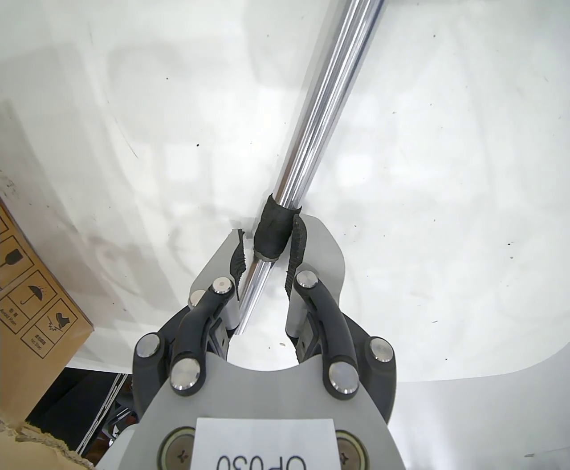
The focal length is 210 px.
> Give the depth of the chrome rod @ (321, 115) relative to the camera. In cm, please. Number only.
8.6
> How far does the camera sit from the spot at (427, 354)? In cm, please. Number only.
17.2
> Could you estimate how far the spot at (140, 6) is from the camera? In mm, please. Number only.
76
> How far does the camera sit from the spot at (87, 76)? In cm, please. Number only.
9.3
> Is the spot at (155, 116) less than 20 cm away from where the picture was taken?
yes
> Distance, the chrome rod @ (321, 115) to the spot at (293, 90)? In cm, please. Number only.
1.6
